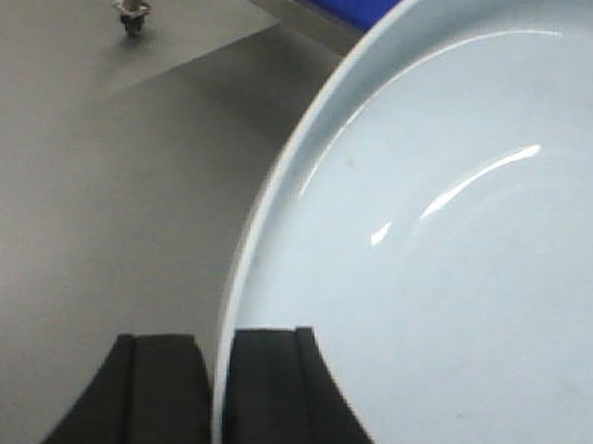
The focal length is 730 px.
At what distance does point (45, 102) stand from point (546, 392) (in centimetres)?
180.9

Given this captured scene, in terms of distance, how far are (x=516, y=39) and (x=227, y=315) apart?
100mm

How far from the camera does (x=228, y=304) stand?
4.66 inches

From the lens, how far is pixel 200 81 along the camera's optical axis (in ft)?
6.64

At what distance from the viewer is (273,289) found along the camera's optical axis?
0.15 metres

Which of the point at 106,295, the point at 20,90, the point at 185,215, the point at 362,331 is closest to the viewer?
the point at 362,331

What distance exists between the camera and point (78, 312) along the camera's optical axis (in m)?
1.40

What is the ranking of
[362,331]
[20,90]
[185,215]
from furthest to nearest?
[20,90]
[185,215]
[362,331]

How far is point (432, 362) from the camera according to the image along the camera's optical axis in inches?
6.41

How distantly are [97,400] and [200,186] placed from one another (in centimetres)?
164.8

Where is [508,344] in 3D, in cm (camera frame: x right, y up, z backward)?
(4.6, -2.7, -17.1)

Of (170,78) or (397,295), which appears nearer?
(397,295)

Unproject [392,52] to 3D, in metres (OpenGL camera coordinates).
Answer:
(0.019, 0.035, -0.152)

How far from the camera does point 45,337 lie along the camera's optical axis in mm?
1341

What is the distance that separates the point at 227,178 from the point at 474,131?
1.62 meters

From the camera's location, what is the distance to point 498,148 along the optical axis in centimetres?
17.2

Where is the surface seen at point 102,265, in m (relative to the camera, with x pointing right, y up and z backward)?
(-0.400, -0.092, -1.488)

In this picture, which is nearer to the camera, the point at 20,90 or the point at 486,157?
the point at 486,157

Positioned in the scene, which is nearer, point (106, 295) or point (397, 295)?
point (397, 295)

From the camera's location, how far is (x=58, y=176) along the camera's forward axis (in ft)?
5.38

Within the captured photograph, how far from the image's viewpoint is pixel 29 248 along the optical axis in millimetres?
1478

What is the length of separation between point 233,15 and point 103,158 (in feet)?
2.74

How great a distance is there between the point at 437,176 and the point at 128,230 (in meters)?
1.47
